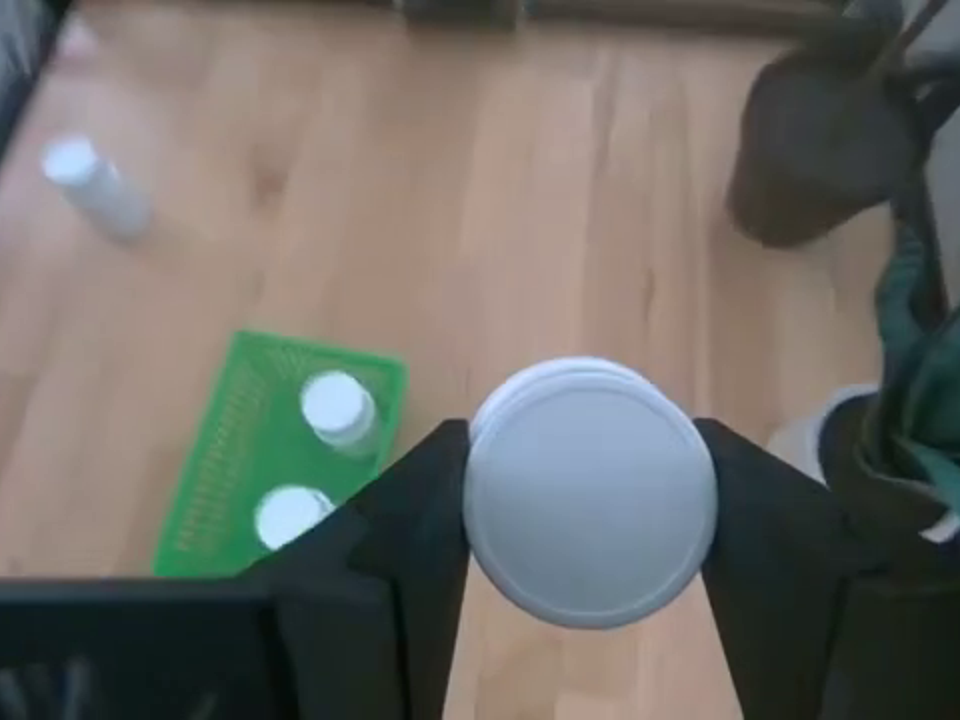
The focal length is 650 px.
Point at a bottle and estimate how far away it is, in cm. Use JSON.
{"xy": [81, 171], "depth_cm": 43.0}
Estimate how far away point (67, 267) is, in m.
0.484
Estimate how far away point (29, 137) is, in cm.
52.6
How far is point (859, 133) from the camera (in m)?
0.423
